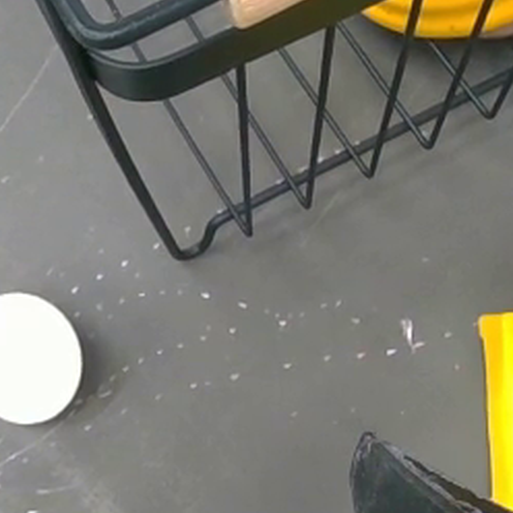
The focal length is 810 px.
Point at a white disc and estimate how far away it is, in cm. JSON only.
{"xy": [21, 360], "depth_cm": 32.4}
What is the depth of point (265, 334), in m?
0.327
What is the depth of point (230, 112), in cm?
35.4
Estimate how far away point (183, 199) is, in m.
0.348
